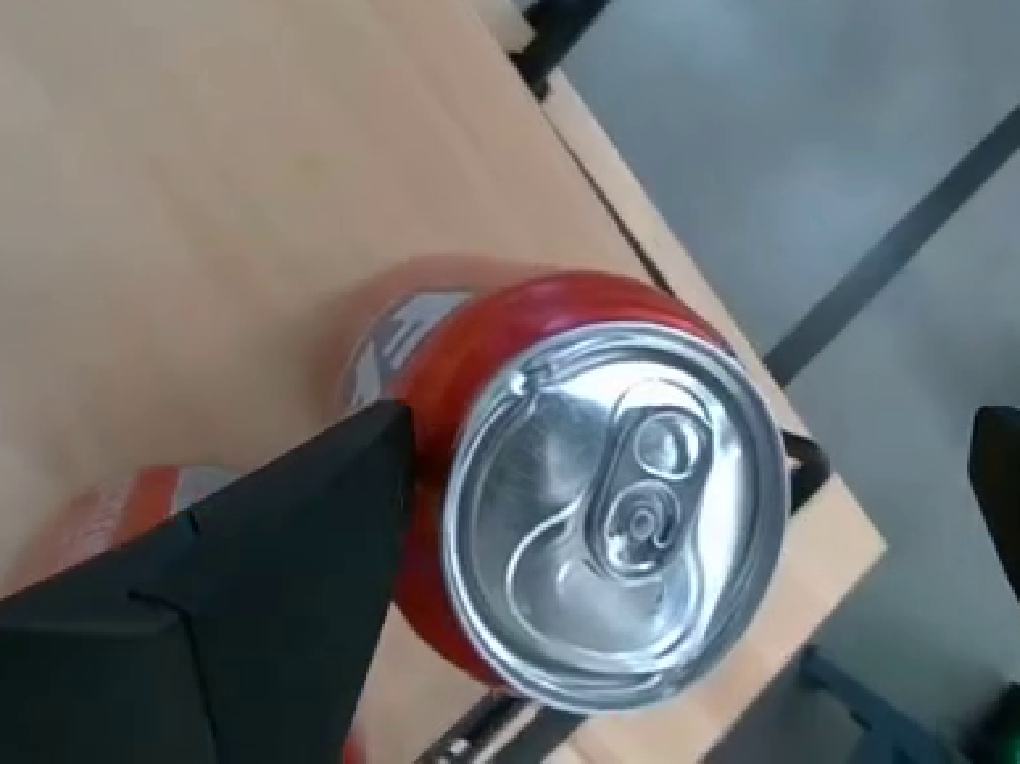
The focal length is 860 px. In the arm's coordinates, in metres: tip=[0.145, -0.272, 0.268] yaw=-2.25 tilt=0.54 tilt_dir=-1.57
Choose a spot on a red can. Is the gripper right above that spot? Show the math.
Red can: pixel (607, 504)
Spot straight below the gripper: (686, 422)
Offset right in the picture: about -0.012 m
Offset up in the picture: about -0.009 m
Picture right, in the arm's axes = (cos(yaw), sin(yaw)) = (cos(-2.25), sin(-2.25)) = (-0.628, -0.778)
Picture up, in the arm's axes = (-sin(yaw), cos(yaw)) = (0.778, -0.628)
Move = offset right * picture right + offset up * picture up = -0.012 * (-0.628, -0.778) + (-0.009) * (0.778, -0.628) = (0.001, 0.015) m
Goal = tip + move = (0.145, -0.272) + (0.001, 0.015) = (0.146, -0.257) m
Length of the move = sqrt(0.001^2 + 0.015^2) = 0.015 m
Lined up (within 0.02 m)? 0.015 < 0.02, so yes
